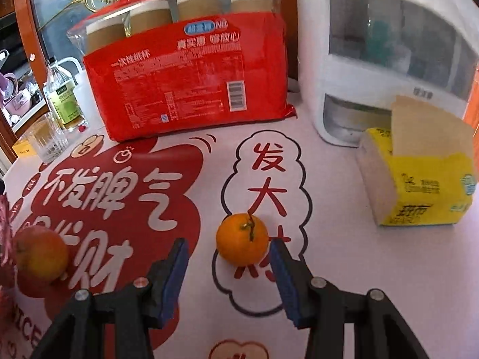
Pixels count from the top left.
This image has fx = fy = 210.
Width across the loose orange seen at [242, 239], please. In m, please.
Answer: 0.039 m
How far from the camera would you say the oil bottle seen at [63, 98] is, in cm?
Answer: 33.2 cm
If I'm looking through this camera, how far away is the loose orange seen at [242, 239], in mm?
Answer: 139 mm
